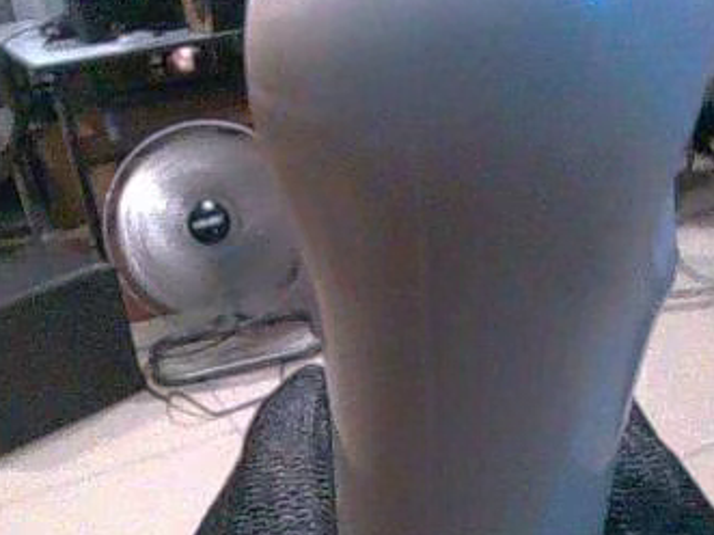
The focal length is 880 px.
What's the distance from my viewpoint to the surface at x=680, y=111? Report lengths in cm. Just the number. 6.1
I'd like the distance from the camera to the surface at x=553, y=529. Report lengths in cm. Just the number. 5.7
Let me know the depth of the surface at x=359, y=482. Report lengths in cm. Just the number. 5.8
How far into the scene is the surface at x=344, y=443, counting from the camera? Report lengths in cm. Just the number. 5.9
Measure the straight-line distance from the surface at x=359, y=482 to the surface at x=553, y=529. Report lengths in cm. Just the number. 1.3
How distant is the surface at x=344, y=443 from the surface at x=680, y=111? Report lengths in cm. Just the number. 3.2
